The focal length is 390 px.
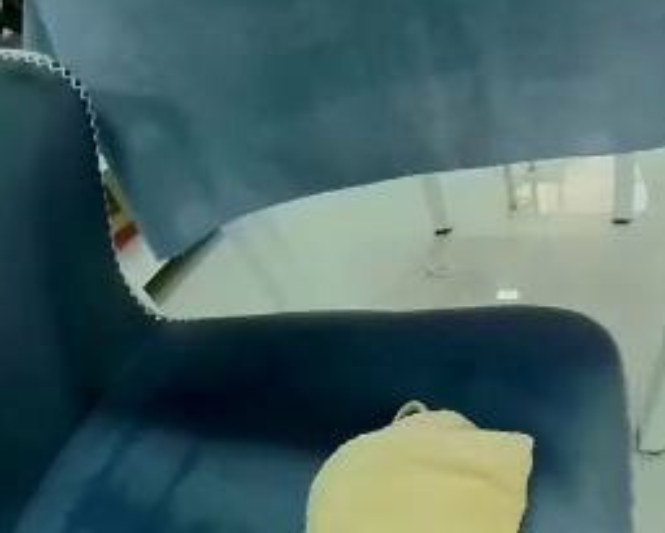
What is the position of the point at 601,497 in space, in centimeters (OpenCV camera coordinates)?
(9.9, 8.1, 10.6)

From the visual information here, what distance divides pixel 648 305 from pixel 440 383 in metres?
0.771

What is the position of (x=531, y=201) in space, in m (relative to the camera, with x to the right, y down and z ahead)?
(0.606, -0.229, 1.167)

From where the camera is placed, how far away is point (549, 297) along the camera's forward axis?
31.54 inches

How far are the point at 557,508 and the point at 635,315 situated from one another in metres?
0.768

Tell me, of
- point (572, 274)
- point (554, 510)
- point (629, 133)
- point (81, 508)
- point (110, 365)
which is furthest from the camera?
point (572, 274)

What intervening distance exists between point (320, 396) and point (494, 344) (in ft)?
0.321

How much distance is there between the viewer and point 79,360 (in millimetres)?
307

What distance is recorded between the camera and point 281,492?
16.3cm

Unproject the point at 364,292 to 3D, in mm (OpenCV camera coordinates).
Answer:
(88, 69, 1090)

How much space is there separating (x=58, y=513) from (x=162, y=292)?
5.437 feet

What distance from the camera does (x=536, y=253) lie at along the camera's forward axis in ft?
3.103

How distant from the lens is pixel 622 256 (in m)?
0.820

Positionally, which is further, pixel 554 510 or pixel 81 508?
pixel 81 508

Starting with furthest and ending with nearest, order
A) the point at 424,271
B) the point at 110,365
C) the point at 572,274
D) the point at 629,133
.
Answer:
the point at 424,271
the point at 572,274
the point at 110,365
the point at 629,133

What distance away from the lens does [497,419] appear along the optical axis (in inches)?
5.95

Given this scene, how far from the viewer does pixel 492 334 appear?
197mm

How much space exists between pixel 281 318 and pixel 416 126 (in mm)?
181

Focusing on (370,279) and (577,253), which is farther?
(370,279)

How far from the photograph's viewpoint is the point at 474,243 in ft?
3.570

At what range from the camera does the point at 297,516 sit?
0.489ft

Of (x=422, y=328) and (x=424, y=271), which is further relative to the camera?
(x=424, y=271)

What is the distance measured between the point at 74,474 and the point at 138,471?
7.8 centimetres
